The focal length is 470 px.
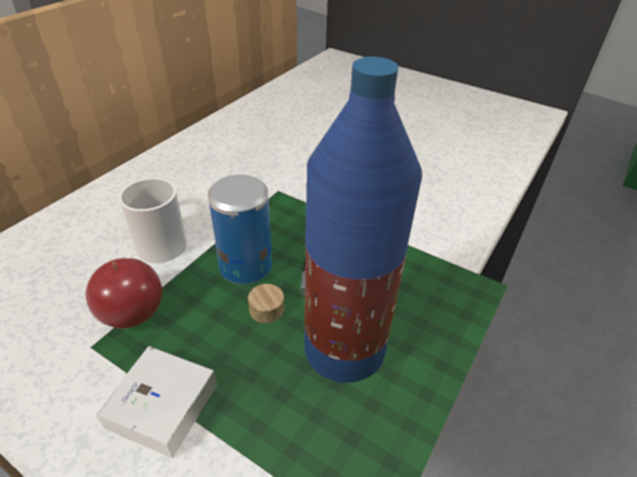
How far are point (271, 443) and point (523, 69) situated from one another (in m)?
0.860

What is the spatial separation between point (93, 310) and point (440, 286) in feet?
1.298

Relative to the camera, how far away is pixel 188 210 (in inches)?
26.88

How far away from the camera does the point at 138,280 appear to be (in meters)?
0.493

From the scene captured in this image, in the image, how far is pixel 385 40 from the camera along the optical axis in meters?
1.069

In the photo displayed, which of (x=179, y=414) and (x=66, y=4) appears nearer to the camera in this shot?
(x=179, y=414)

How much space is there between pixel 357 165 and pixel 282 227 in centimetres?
34.9

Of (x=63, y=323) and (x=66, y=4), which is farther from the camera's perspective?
(x=66, y=4)

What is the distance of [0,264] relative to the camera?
23.36 inches

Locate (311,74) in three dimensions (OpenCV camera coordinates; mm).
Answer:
(-16, -363, 1044)

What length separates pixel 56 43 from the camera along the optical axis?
2.336 feet

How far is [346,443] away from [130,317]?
0.826ft

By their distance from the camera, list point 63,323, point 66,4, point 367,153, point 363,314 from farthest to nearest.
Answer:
point 66,4, point 63,323, point 363,314, point 367,153

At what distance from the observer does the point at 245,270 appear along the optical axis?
1.831 ft

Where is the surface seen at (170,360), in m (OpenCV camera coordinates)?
(-0.145, 0.120, 0.465)

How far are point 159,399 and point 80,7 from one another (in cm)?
61.7

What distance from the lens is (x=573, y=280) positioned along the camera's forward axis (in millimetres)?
1565

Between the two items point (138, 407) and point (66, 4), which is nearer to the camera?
point (138, 407)

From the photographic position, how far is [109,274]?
0.489 metres

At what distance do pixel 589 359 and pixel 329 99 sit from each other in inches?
41.10

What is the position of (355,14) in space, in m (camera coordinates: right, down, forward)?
(0.085, -0.509, 1.073)

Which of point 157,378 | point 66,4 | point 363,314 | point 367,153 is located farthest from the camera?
point 66,4

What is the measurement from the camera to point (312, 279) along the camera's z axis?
0.411 meters
